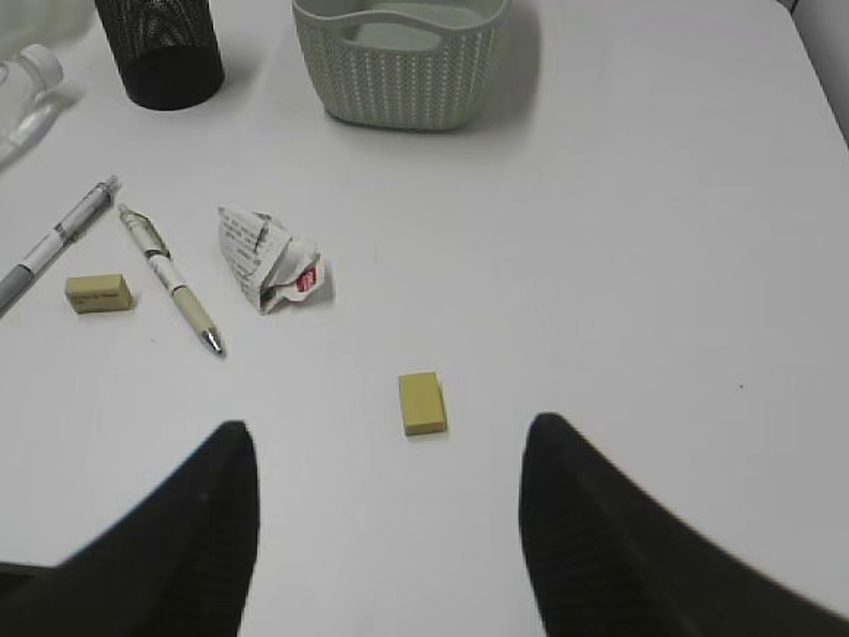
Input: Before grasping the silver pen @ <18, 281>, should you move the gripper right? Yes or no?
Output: No.
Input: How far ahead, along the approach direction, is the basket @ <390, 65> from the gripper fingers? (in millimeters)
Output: 407 millimeters more.
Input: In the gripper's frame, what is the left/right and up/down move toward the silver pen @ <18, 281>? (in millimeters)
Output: Move the gripper 222 millimeters left and 86 millimeters down.
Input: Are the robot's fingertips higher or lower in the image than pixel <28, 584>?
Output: The robot's fingertips are higher in the image.
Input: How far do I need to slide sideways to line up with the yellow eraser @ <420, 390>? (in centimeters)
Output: Maybe 1.9 centimeters right.
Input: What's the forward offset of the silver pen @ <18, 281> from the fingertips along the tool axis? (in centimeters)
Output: I'd say 31.8 centimeters.
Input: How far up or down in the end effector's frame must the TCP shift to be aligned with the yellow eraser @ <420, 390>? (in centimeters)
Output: Shift 11.7 centimeters down.
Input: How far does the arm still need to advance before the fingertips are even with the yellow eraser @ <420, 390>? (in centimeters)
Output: It's 23.2 centimeters.
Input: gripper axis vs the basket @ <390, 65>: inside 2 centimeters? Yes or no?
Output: No.
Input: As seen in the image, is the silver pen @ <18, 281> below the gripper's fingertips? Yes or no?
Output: No.
